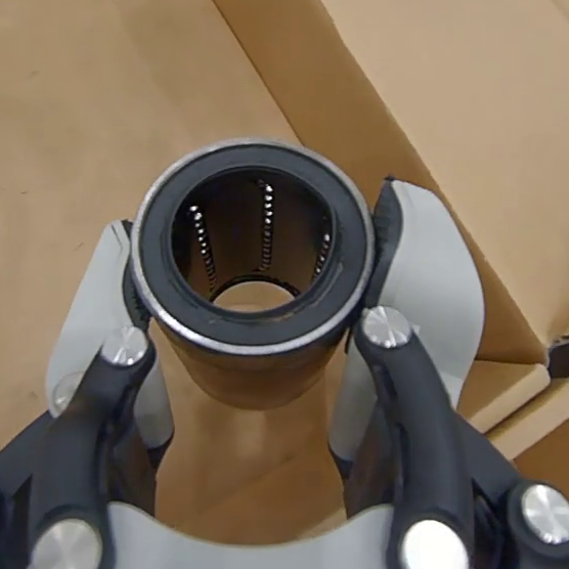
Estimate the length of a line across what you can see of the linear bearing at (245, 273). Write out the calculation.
Actual size ≈ 5.1 cm
Edges: (162, 330), (361, 196)
Size in the image = √((361 − 162)² + (330 − 196)²) = 240 px
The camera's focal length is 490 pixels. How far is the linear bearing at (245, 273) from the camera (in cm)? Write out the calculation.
Distance from the camera = focal length × actual size ÷ size in the image = 490 × 5.1 ÷ 240 = 10.4 cm
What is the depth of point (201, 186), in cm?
11.1
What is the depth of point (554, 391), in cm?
14.4
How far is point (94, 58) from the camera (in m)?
0.23
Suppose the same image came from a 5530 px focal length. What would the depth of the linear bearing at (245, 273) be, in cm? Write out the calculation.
Distance from the camera = focal length × actual size ÷ size in the image = 5530 × 5.1 ÷ 240 = 117.5 cm
